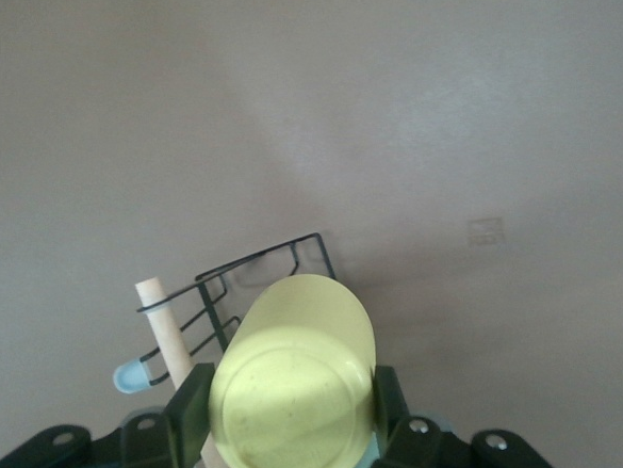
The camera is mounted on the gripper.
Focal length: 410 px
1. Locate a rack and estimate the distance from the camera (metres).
<251, 283>, 0.399 m
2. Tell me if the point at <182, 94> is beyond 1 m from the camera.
no
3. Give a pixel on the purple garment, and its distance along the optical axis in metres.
I can't find the purple garment in this picture.
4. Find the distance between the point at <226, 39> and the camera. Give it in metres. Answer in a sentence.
The range from the camera to the point at <226, 39> is 0.379 m.
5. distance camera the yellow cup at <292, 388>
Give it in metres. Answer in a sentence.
The yellow cup at <292, 388> lies at roughly 0.131 m from the camera.
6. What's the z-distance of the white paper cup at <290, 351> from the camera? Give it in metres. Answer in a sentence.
No white paper cup in view, so I can't say.
